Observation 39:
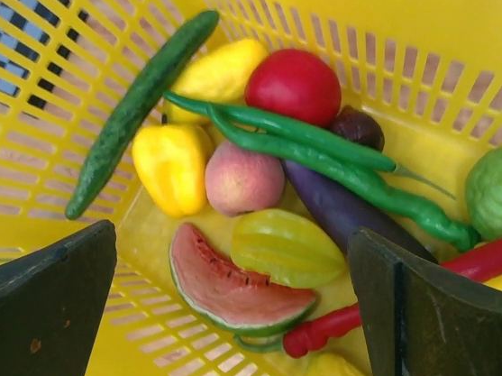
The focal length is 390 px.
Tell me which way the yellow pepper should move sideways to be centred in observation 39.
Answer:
Right
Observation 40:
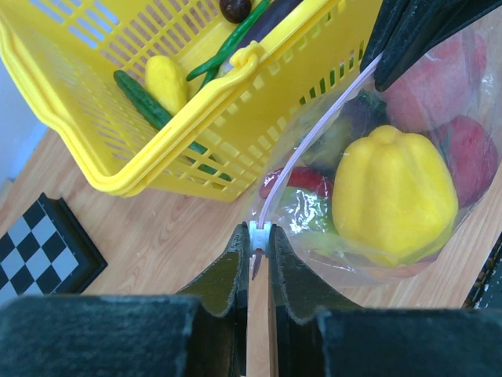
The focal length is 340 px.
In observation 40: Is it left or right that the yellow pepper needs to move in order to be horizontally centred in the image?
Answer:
Left
